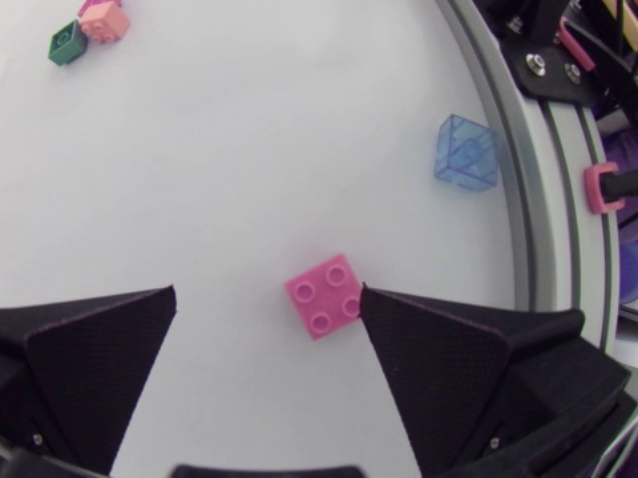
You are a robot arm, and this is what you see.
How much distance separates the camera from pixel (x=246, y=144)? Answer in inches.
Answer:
6.3 in
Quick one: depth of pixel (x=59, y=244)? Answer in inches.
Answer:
6.0 in
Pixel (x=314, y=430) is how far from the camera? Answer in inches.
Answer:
6.0 in
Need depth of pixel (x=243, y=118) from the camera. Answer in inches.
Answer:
6.3 in
